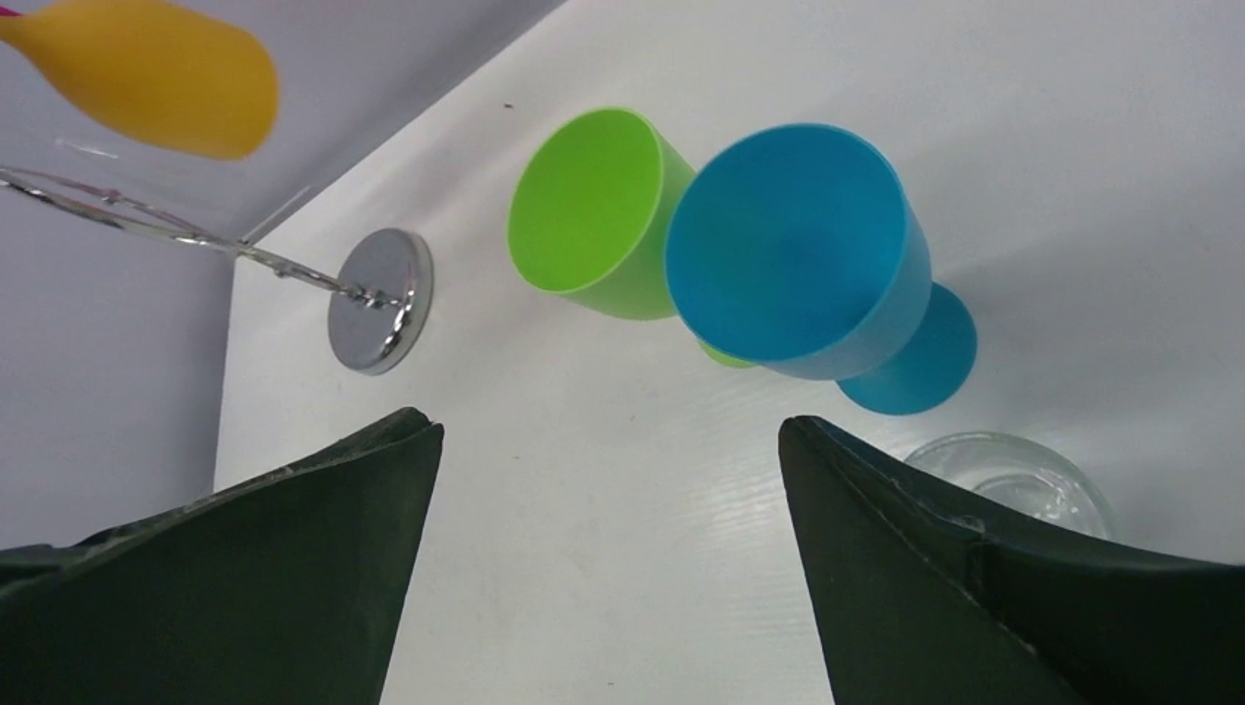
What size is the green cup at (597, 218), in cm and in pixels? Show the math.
True size: about 8.5 cm
Edge pixels: (586, 305), (613, 107)
Size in the image = sqrt((613 - 586)^2 + (305 - 107)^2) = 200 px
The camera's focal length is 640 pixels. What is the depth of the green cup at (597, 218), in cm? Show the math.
Depth = focal length * true size / size in the image = 640 * 8.5 / 200 = 27.2 cm
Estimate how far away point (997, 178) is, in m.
0.323
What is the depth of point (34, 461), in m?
0.682
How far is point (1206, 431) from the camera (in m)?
0.255
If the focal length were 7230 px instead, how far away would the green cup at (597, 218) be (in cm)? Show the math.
Depth = focal length * true size / size in the image = 7230 * 8.5 / 200 = 307.3 cm
